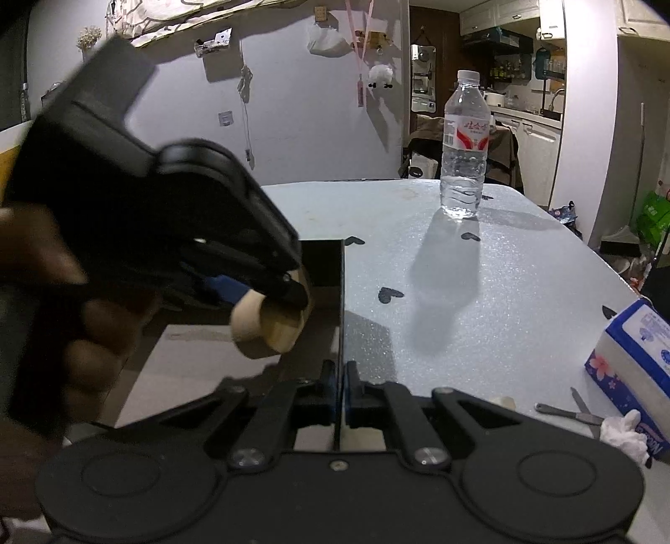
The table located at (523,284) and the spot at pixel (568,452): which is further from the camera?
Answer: The table located at (523,284).
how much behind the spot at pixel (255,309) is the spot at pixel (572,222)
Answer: About 44.8 inches.
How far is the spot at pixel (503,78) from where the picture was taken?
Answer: About 88.8 inches.
